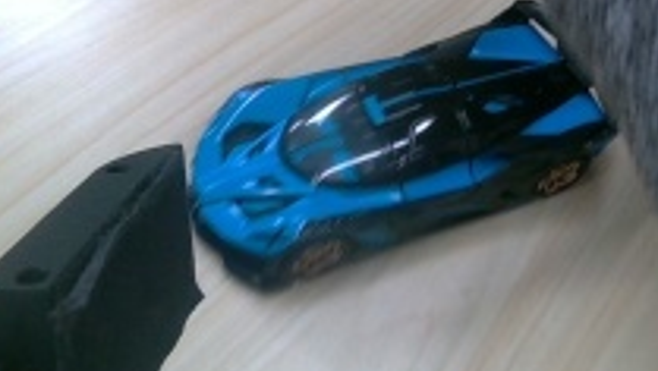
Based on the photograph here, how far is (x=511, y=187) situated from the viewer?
0.746 ft

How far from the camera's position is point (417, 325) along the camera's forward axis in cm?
21.6

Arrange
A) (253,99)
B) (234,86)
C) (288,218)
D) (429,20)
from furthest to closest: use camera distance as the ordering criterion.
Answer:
(429,20) → (234,86) → (253,99) → (288,218)

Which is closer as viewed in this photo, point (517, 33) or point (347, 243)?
point (347, 243)

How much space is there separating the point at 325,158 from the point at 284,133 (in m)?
0.017

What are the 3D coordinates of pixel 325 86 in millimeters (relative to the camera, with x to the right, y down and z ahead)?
(-1, -35, 241)

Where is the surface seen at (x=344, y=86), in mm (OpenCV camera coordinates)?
(6, -35, 238)

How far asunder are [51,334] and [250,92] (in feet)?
0.582

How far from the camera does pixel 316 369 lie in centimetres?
20.8

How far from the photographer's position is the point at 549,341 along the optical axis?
213 mm

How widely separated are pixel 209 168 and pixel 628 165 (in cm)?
15.4

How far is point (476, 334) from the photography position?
214mm

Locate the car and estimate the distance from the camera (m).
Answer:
(398, 133), 0.218 m

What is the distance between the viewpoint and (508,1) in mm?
303

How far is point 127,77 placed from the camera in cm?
27.2

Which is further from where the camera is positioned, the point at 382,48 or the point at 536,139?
the point at 382,48

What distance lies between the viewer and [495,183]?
22.2 centimetres

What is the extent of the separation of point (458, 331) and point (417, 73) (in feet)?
0.283
